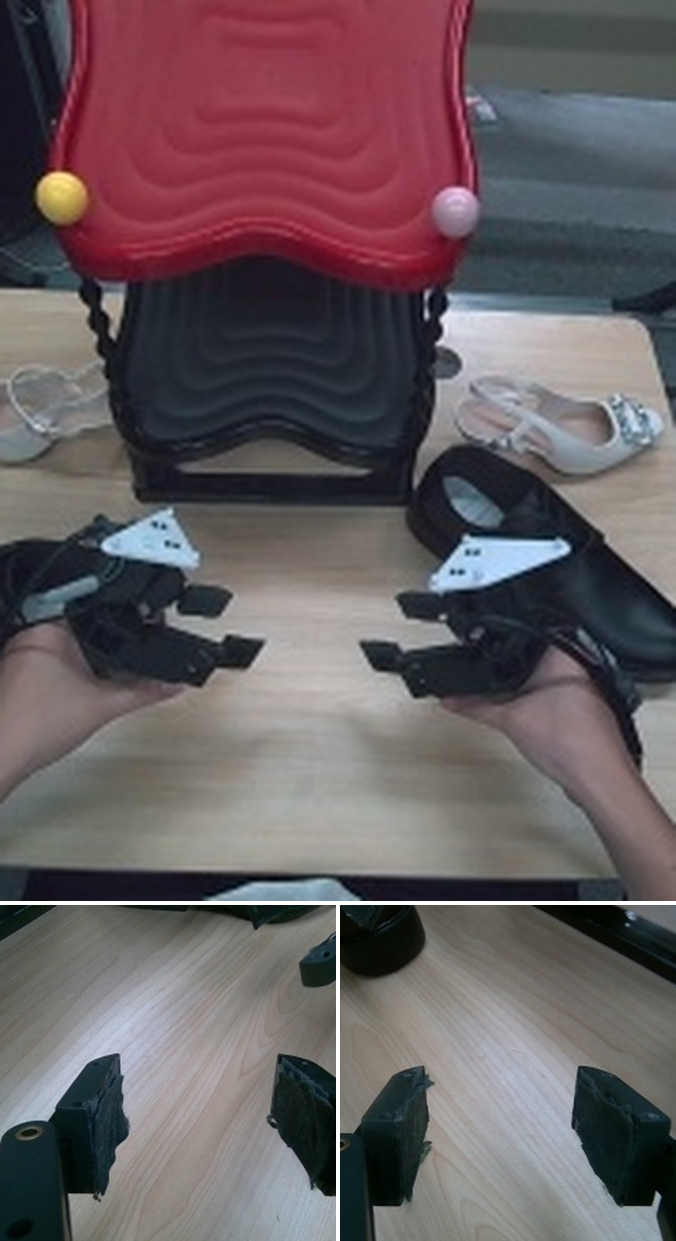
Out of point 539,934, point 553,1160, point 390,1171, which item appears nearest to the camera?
point 390,1171

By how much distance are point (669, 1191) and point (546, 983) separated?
18.6 cm

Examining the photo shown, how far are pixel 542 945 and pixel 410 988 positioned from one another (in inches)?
4.48

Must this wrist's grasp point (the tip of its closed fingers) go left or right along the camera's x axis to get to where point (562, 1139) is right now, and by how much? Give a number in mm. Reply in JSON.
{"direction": "right", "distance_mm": 32}

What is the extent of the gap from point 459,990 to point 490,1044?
0.058m

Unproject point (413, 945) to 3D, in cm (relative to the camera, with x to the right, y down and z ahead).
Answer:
(-8.1, -10.9, 25.2)

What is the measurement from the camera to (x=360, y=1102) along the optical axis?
195mm

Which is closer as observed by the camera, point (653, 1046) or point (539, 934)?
point (653, 1046)

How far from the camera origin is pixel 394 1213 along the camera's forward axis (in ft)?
0.523

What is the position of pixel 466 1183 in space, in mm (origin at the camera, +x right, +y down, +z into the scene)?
(-23, 60, 165)

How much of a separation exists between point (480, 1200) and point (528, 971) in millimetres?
170

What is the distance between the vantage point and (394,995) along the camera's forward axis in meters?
0.241

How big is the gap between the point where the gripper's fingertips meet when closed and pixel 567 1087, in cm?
8.5

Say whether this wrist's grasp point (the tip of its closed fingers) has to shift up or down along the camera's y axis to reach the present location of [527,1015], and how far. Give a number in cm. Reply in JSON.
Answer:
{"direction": "up", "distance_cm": 4.8}

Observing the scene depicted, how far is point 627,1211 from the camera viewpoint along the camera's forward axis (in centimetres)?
15.4

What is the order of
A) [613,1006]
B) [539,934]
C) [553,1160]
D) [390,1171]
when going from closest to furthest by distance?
1. [390,1171]
2. [553,1160]
3. [613,1006]
4. [539,934]

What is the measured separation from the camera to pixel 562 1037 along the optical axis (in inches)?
8.14

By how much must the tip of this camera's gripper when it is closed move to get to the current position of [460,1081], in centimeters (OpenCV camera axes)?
(-2.8, 0.0, 8.4)

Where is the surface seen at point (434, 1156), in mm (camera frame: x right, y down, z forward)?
(-43, 48, 174)

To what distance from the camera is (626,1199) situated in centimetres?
7.8

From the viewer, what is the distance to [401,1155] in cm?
7.2

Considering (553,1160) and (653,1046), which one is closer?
(553,1160)

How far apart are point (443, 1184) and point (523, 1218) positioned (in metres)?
0.047

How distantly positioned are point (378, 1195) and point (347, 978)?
0.800 ft

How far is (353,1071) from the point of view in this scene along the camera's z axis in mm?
208

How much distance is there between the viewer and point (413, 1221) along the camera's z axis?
0.157 meters

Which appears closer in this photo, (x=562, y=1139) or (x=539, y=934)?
(x=562, y=1139)
